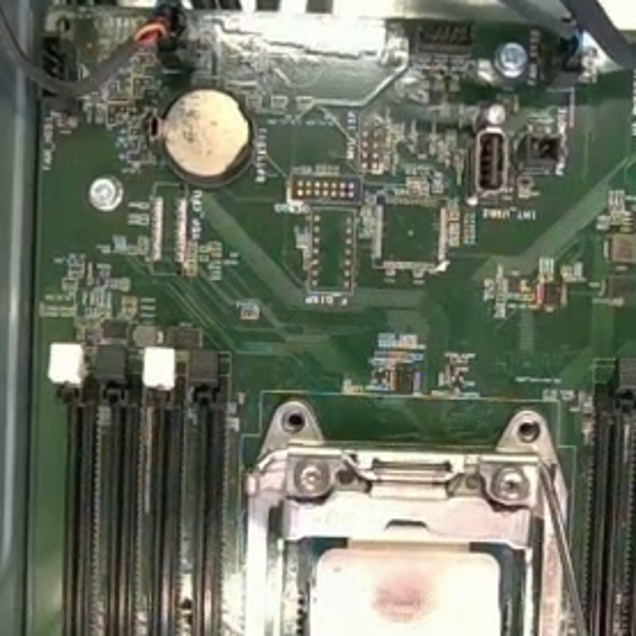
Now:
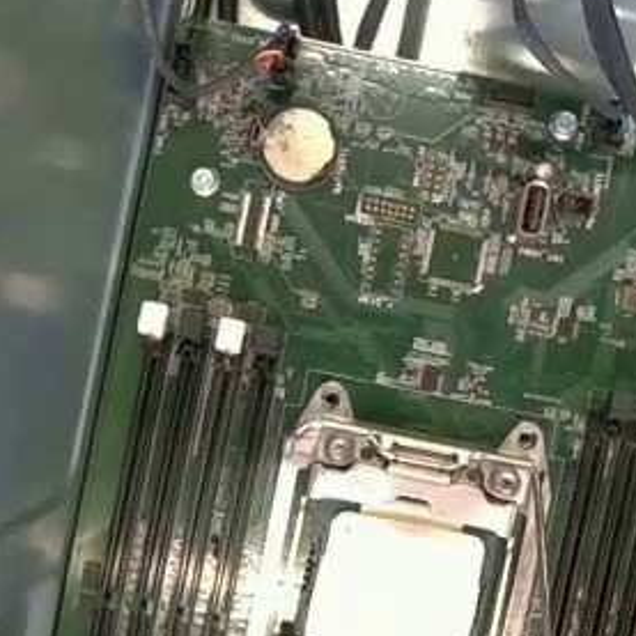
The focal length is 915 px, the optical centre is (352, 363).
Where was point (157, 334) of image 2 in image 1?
[74, 380]
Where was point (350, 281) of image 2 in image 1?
[292, 280]
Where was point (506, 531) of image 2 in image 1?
[521, 541]
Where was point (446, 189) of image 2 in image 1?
[387, 156]
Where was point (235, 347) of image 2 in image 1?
[168, 381]
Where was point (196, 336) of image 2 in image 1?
[120, 375]
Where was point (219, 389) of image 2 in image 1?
[161, 431]
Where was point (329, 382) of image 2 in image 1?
[289, 402]
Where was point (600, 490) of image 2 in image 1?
[622, 475]
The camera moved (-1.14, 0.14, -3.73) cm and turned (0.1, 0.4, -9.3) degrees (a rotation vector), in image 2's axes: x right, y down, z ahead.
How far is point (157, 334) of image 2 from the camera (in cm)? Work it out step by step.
In image 1: (74, 380)
Lens distortion: small
Corrected for the turn = (74, 380) rotated by (-0.1, -0.4, 9.3) degrees = (68, 336)
Disparity in x = 68 - 157 = -89 px
Pixels from centre = 68 - 352 = -284 px
Depth = (focal length * move right - pixels from centre * move ahead) / disparity = (915 * (-1.14) - (-284) * (-3.73)) / (-89) = (-1043.1 - 1059.32) / (-89) = -2102.42 / (-89) = 23.6 cm
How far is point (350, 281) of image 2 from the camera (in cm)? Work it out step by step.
In image 1: (292, 280)
Lens distortion: small
Corrected for the turn = (292, 280) rotated by (-0.1, -0.4, 9.3) degrees = (300, 272)
Disparity in x = 300 - 350 = -50 px
Pixels from centre = 300 - 352 = -52 px
Depth = (focal length * move right - pixels from centre * move ahead) / disparity = (915 * (-1.14) - (-52) * (-3.73)) / (-50) = (-1043.1 - 193.96) / (-50) = -1237.06 / (-50) = 24.7 cm
